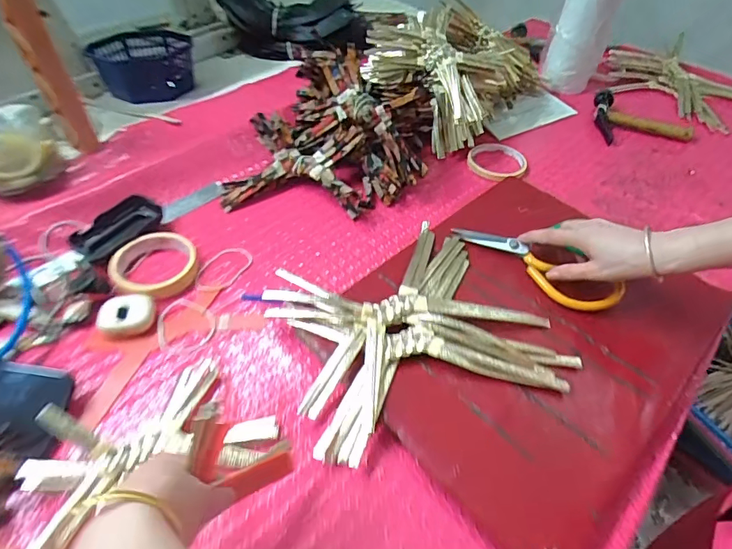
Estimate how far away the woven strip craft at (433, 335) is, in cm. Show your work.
Edges: (313, 456), (582, 361)
True size ≈ 28.9 cm
Apparent size = √((582 - 313)² + (456 - 361)²) = 285 px
Focal length ≈ 450 px
Depth = focal length × true size / apparent size = 450 × 28.9 / 285 = 45.6 cm
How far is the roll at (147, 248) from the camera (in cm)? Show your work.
Edges: (107, 266), (198, 266)
True size ≈ 10.5 cm
Apparent size = 198 - 107 = 91 px
Depth = focal length × true size / apparent size = 450 × 10.5 / 91 = 51.9 cm
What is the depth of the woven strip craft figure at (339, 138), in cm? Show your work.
Edges: (250, 122), (432, 122)
True size ≈ 24.9 cm
Apparent size = 432 - 250 = 182 px
Depth = focal length × true size / apparent size = 450 × 24.9 / 182 = 61.6 cm
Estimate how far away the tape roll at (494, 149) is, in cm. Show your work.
Edges: (466, 162), (528, 162)
True size ≈ 9.4 cm
Apparent size = 528 - 466 = 62 px
Depth = focal length × true size / apparent size = 450 × 9.4 / 62 = 68.2 cm
